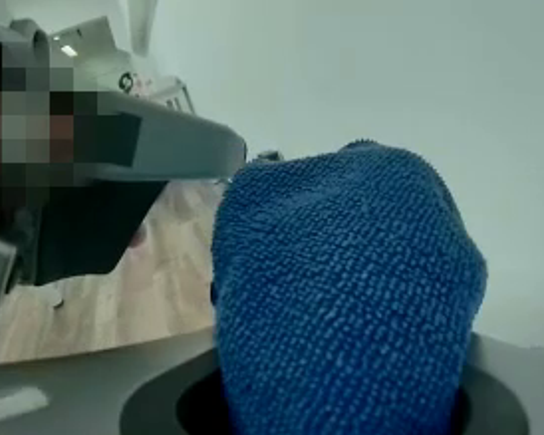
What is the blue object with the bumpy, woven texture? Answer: A piece of cloth
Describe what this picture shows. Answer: A blue textured cloth stands up close to the camera beside a grey and black gripper part, with a pale wall and a wood-look floor behind.
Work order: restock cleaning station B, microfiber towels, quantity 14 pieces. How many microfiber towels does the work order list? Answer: The work order lists 14 pieces.
Camera distance of the surface at [209, 197]? Tell me briefly. Answer: It's 74.9 inches away.
Quick one: the cloth located at [340, 304] nearer the lens than the surface at [457, 124]? (yes/no) Answer: Yes
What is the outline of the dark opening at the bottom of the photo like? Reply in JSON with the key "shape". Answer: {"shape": "rounded"}
